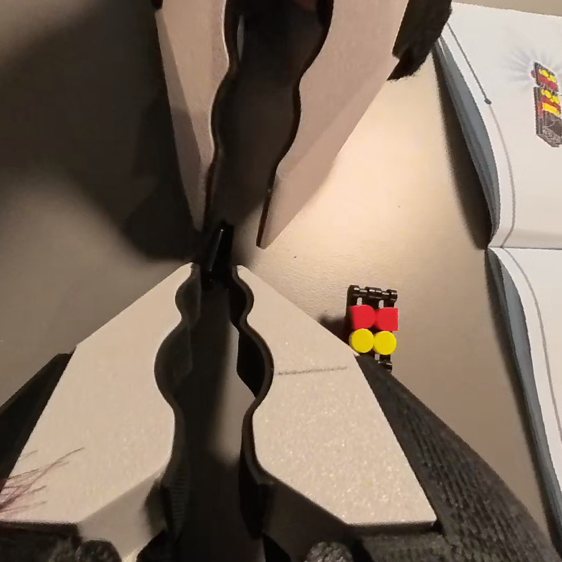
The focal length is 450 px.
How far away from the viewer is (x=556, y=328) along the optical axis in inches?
7.23

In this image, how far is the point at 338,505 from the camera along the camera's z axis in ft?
0.217

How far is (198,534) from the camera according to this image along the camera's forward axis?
0.125 m

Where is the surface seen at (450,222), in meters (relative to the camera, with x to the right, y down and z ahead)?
(0.066, -0.022, 0.198)

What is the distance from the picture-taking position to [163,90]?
0.178 m

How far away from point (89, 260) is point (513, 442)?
6.34 inches

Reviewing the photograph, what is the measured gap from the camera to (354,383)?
9.0 cm

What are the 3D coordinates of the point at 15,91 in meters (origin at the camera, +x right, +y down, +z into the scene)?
(-0.098, -0.068, 0.157)

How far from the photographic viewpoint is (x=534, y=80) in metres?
0.231

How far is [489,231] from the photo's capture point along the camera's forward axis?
0.203m

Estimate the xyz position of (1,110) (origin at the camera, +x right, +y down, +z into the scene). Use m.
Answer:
(-0.101, -0.061, 0.153)

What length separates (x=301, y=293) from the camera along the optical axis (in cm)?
16.5

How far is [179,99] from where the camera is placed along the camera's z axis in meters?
0.135
